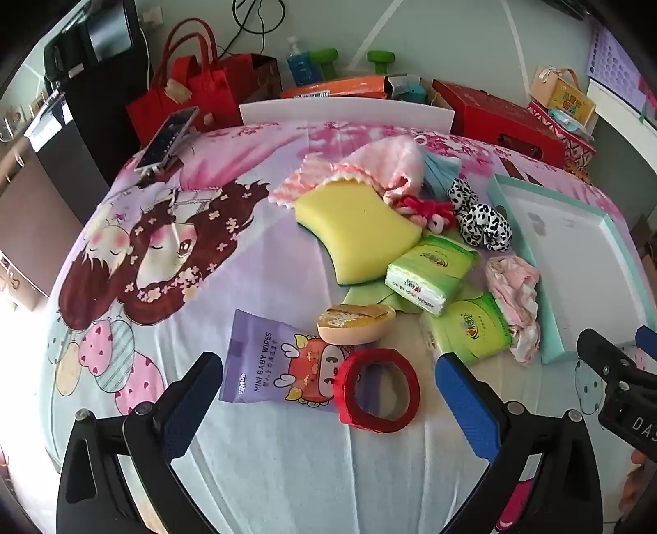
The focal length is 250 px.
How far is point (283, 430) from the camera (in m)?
0.144
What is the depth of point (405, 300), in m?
0.186
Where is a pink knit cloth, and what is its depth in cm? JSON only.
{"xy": [370, 169], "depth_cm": 21.2}
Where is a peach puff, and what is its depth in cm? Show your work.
Pixel: (355, 323)
Endpoints: (317, 324), (391, 325)
Apparent size = sqrt((391 - 317)^2 + (325 - 324)^2) = 74 px
Actual size ≈ 4.4 cm
Distance = focal length * actual size / apparent size = 250 * 4.4 / 74 = 14.9 cm
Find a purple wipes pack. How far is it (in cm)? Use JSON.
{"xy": [271, 362], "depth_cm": 14.9}
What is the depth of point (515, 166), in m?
0.306
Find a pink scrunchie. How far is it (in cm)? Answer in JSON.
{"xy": [515, 302], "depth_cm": 15.0}
